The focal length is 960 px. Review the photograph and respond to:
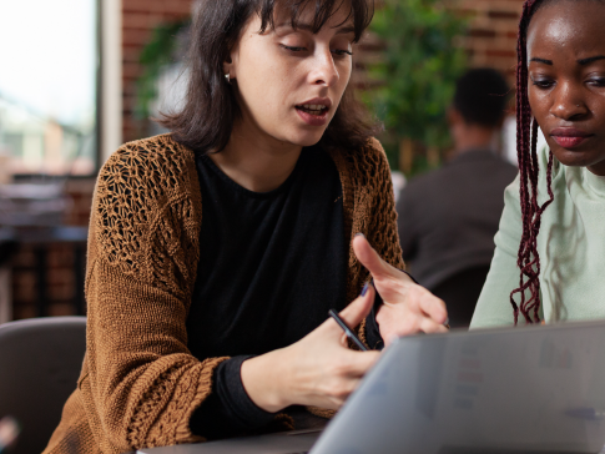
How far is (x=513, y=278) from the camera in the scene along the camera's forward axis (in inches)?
49.5

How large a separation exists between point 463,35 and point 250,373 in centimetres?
373

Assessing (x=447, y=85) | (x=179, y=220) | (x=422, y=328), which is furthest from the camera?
(x=447, y=85)

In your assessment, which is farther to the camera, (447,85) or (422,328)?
(447,85)

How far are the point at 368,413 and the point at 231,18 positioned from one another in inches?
29.8

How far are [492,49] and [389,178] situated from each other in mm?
3344

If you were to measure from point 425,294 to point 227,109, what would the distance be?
46 cm

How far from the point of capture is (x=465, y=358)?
66 centimetres

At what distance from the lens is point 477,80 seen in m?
3.10

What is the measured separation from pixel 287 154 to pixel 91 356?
1.28 ft

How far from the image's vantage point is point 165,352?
109cm

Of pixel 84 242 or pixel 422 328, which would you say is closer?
pixel 422 328

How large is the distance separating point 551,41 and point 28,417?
87 centimetres

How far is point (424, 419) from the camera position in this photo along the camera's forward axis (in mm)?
688

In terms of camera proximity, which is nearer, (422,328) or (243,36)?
(422,328)

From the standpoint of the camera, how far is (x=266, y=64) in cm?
123

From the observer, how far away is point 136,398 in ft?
3.39

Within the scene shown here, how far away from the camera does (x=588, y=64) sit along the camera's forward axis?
106 centimetres

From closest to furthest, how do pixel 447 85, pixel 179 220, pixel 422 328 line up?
pixel 422 328, pixel 179 220, pixel 447 85

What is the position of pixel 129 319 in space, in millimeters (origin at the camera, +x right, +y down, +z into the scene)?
(-197, 106, 1096)

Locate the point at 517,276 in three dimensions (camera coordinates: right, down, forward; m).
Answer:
(0.28, 0.07, 1.26)

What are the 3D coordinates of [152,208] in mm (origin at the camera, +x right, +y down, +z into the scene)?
(-184, -22, 1182)

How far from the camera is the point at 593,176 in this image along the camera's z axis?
3.93 feet
